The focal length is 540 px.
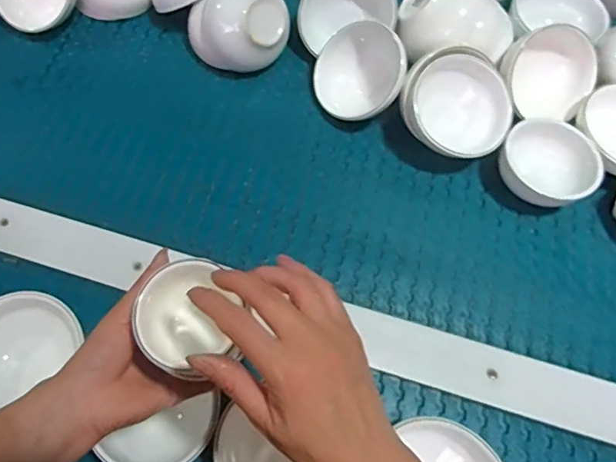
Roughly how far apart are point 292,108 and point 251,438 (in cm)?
37.0

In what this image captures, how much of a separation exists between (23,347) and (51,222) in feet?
0.45

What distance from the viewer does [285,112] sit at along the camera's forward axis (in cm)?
64.6

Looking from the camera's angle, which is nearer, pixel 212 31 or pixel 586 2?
pixel 212 31

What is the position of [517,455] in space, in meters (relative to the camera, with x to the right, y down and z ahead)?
(0.186, 0.204, 0.547)

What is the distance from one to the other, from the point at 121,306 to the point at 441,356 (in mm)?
331

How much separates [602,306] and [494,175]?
0.558 feet

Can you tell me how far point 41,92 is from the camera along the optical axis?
24.14 inches

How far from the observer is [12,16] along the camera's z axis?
625 millimetres

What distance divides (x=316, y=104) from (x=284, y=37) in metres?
0.09

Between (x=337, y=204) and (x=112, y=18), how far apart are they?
1.292 ft

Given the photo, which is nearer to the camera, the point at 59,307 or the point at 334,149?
the point at 59,307

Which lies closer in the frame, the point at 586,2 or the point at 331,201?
the point at 331,201

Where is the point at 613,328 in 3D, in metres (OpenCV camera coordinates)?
(0.299, 0.094, 0.602)

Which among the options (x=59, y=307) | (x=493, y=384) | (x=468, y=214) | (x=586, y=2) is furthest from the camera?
(x=586, y=2)

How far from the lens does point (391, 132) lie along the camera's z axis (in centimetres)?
64.6

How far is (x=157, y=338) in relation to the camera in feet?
1.26

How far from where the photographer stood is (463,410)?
0.55 metres

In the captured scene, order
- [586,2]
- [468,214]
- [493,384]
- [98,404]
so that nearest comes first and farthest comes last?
[98,404]
[493,384]
[468,214]
[586,2]

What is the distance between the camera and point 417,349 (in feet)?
1.85

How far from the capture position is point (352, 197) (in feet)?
2.03

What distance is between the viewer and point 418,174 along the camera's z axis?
2.113ft

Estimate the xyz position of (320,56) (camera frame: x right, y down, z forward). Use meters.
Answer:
(0.012, -0.215, 0.651)
